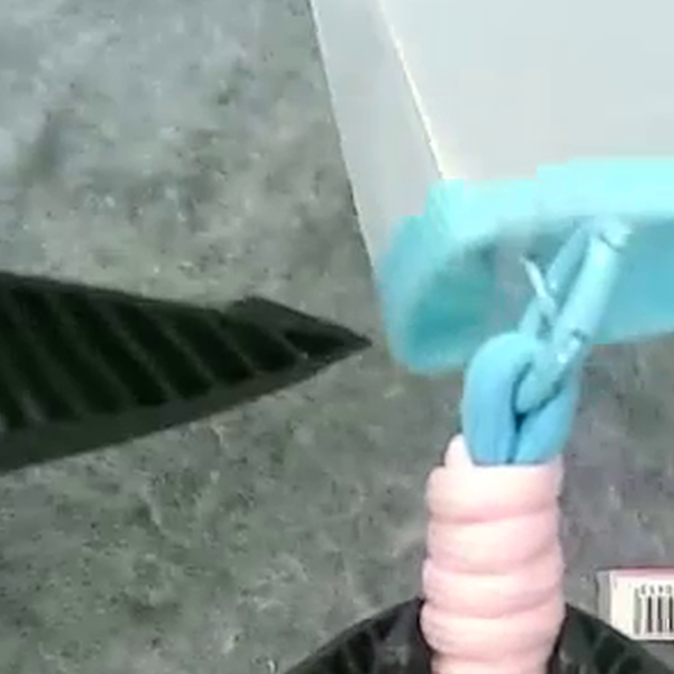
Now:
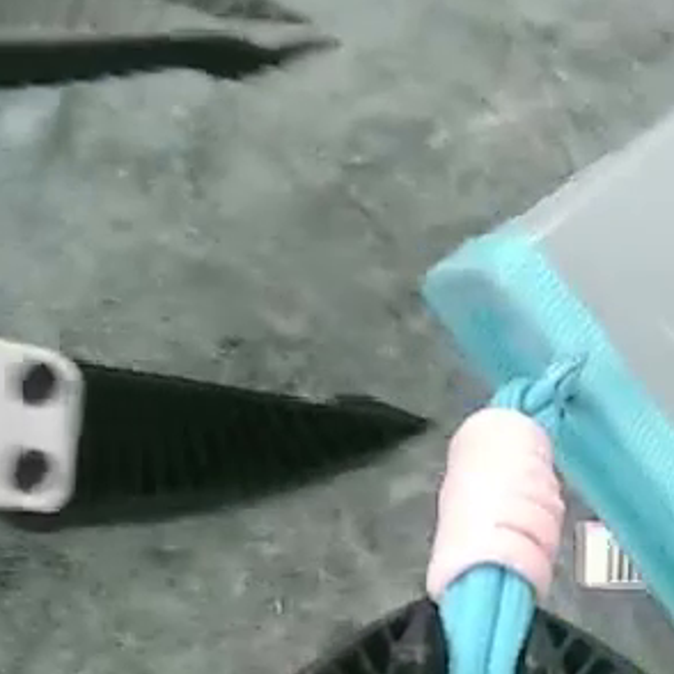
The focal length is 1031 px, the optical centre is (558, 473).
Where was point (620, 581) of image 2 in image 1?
[651, 632]
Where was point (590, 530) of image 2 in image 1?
[614, 581]
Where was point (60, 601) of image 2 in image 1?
[30, 665]
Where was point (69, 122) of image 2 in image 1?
[55, 147]
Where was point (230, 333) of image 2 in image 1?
hidden
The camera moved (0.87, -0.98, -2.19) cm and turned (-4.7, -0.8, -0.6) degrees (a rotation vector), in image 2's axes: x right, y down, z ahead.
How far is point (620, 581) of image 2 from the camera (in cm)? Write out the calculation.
In image 1: (651, 632)
Lens distortion: small
Corrected for the turn = (651, 632) rotated by (4.7, 0.8, 0.6) degrees = (663, 547)
Disparity in x = 663 - 620 = 43 px
Pixels from centre = 663 - 558 = 105 px
Depth = (focal length · move right - pixels from centre · move ahead) / disparity = (1031 · 0.87 - 105 · (-2.19)) / 43 = (896.97 - (-229.95)) / 43 = 1126.92 / 43 = 26.2 cm
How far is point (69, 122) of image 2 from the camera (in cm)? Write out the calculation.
In image 1: (55, 147)
Lens distortion: small
Corrected for the turn = (55, 147) rotated by (4.7, 0.8, 0.6) degrees = (62, 48)
Disparity in y = 48 - 122 = -74 px
Pixels from centre = 48 - 473 = -425 px
Depth = (focal length · move down - pixels from centre · move ahead) / disparity = (1031 · (-0.98) - (-425) · (-2.19)) / (-74) = (-1010.38 - 930.75) / (-74) = -1941.13 / (-74) = 26.2 cm
